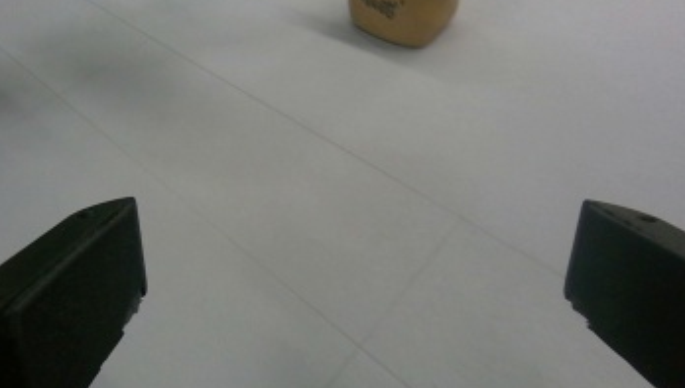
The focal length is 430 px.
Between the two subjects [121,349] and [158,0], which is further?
[158,0]

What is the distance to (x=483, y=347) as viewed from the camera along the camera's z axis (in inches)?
8.08

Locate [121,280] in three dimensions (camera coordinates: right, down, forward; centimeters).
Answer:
(-4.1, 1.6, 7.7)

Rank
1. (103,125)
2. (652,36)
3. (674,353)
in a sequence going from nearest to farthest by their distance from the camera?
(674,353), (103,125), (652,36)

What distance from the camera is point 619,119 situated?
0.930 feet

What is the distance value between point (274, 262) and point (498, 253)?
12.0cm

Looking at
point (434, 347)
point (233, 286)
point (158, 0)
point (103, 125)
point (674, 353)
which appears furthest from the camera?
point (158, 0)

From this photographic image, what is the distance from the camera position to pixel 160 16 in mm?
383

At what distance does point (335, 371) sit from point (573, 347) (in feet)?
0.362

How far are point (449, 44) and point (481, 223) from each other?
162mm

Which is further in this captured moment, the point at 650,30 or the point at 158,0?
the point at 158,0

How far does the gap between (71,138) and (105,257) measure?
0.912 feet

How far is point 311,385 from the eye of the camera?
7.78 inches

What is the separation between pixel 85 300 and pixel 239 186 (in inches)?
7.96

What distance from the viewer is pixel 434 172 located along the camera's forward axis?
10.47 inches

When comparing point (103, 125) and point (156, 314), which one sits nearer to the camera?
point (156, 314)

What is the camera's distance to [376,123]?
0.956 feet

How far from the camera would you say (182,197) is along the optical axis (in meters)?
0.262

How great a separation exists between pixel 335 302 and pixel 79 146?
217 mm

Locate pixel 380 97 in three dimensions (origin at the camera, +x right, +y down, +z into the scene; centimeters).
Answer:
(2.7, -6.8, 30.6)

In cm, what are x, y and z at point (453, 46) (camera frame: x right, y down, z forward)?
(8.5, -11.4, 33.5)

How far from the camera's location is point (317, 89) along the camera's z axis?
12.38 inches

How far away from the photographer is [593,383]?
0.195 metres
